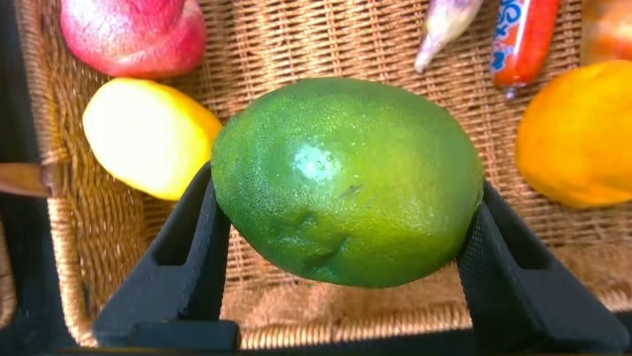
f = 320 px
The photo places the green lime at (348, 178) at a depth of 77 mm.
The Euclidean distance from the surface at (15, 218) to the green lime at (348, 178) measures 286 mm.
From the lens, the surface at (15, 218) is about 240 mm away.
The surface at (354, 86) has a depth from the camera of 90 mm.
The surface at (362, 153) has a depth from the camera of 78 mm.
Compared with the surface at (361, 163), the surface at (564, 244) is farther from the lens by 122 mm.
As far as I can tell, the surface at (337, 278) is 91 mm from the camera.
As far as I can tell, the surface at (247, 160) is 87 mm from the camera.
